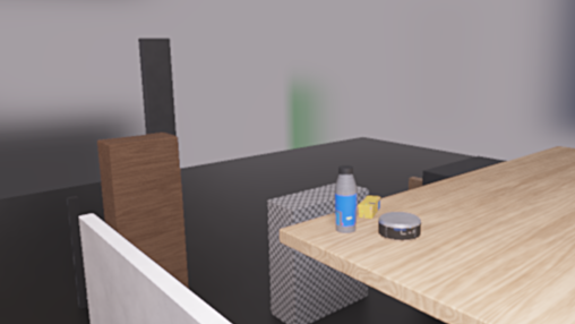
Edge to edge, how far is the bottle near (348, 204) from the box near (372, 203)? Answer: about 6 cm
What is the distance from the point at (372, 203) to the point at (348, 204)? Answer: about 13 cm
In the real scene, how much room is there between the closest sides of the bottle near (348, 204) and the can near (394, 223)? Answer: about 5 cm
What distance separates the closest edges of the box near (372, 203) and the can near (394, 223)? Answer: about 6 cm
